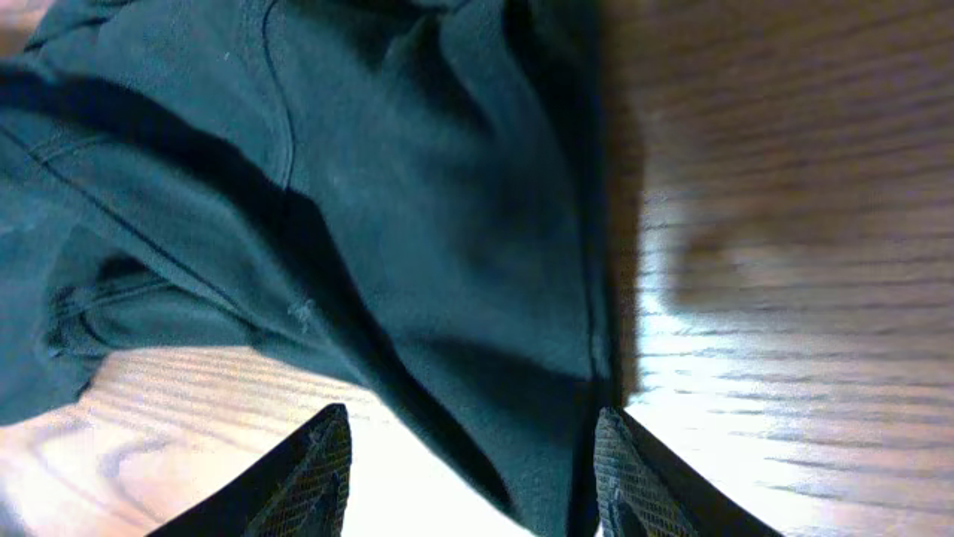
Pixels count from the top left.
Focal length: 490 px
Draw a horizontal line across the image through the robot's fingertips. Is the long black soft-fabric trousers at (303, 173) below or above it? above
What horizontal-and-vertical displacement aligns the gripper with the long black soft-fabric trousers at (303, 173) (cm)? 4.9 centimeters to the left / 3.8 centimeters up
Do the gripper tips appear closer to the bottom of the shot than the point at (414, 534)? no
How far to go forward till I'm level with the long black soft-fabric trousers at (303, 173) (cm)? 6.5 centimeters
